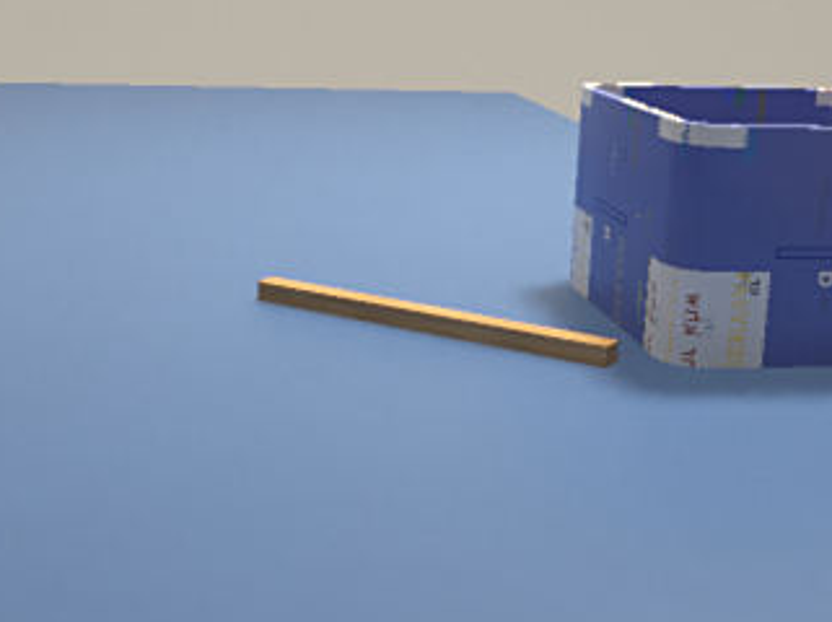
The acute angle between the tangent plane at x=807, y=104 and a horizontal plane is 90 deg.
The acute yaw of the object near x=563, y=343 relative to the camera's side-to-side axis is 32 deg.
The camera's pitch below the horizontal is 14 deg.
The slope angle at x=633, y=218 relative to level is 90 deg.
